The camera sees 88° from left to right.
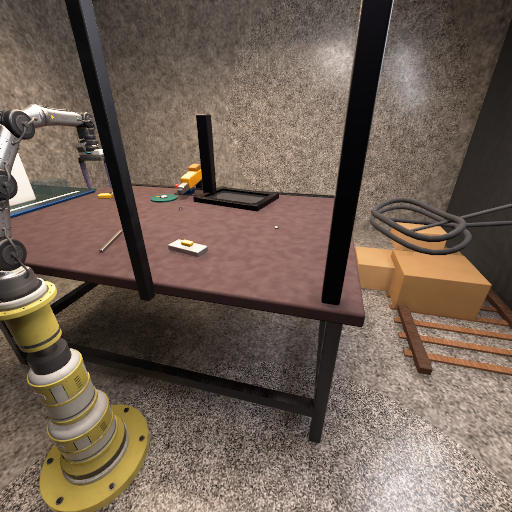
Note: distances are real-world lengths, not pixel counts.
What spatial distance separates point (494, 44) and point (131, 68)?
3976 mm

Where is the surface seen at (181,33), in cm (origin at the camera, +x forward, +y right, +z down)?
(309.2, -87.0, -259.9)

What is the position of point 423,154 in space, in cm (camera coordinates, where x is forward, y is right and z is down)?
(302.4, 191.3, -115.9)

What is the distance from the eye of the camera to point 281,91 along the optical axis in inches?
122.02

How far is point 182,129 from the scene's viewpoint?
11.779 feet

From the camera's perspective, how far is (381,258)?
2326 millimetres

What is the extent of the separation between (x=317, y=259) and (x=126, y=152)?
12.968 feet

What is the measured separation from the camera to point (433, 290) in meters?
1.931

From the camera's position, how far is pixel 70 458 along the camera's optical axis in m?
1.021

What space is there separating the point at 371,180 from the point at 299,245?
8.565 ft

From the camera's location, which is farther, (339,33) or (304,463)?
(339,33)

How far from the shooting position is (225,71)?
3.153m

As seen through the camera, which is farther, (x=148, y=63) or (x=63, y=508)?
(x=148, y=63)

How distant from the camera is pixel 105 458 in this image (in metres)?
1.087

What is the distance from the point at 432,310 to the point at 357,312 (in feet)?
5.379

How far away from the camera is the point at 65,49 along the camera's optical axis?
118.74 inches

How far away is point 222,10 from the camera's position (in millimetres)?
2898

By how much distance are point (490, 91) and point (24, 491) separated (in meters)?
4.401

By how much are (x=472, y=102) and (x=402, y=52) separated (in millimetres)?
884

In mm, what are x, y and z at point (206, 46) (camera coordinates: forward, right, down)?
(3087, -577, -2443)

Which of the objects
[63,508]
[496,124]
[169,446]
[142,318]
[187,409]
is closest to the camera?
[63,508]

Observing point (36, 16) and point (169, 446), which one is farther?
point (36, 16)

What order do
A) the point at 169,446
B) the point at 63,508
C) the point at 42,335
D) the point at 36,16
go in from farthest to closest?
the point at 36,16, the point at 169,446, the point at 63,508, the point at 42,335
